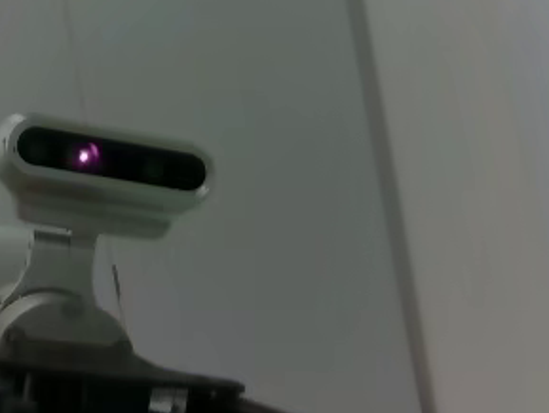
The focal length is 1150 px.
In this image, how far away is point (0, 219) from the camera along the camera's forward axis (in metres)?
1.43

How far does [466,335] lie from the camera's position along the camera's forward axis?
1.28 metres

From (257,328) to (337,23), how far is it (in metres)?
0.40

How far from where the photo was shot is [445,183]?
1270mm

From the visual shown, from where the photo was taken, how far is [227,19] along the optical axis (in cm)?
144.4

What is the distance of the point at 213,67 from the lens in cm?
144.3

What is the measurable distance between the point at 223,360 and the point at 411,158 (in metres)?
0.34

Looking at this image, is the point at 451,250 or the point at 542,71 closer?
the point at 542,71

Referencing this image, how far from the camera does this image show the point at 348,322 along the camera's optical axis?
1.45 meters

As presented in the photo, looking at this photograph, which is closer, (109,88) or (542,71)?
(542,71)

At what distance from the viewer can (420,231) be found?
4.522 ft

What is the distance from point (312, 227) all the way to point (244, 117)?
16.3 centimetres

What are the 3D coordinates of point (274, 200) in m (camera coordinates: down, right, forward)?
(-0.007, 0.000, 1.445)

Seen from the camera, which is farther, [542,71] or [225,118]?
[225,118]

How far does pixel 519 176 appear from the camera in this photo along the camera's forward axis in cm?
108.1

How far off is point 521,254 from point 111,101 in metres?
0.58

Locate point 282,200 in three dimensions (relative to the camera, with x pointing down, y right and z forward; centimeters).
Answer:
(-0.7, 1.0, 144.5)

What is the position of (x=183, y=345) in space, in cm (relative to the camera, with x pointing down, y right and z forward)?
(17.4, -11.4, 144.2)

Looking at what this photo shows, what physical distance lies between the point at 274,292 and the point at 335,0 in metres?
0.37

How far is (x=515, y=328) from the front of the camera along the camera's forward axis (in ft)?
3.76

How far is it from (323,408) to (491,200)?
16.46 inches
